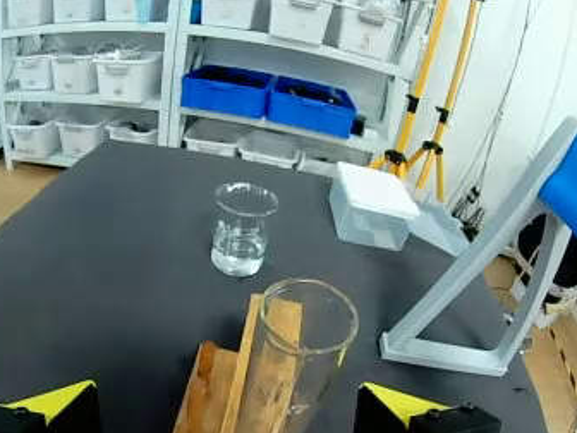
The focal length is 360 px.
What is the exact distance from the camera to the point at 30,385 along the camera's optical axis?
20.9 centimetres

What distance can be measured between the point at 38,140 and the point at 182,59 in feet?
3.352

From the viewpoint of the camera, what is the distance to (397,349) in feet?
1.070

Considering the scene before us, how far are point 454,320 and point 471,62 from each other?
218.8 cm

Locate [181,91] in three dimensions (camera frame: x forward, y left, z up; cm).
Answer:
(169.9, 51.7, 64.0)

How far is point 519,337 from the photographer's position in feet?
1.012

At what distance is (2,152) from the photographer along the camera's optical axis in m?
2.088

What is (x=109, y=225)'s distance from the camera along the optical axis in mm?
412

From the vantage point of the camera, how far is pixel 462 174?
235.9cm

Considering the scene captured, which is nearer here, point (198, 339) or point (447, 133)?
point (198, 339)

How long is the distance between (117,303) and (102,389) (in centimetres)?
9.8

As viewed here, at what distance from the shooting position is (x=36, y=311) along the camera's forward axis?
0.272 meters

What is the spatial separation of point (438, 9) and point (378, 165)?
0.833m

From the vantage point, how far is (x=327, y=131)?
5.684 feet

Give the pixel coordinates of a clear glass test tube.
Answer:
(284, 384)

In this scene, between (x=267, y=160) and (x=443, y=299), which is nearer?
(x=443, y=299)

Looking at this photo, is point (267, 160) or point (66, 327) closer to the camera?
point (66, 327)

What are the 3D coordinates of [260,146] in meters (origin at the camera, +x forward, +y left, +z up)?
(2.023, 0.153, 0.394)
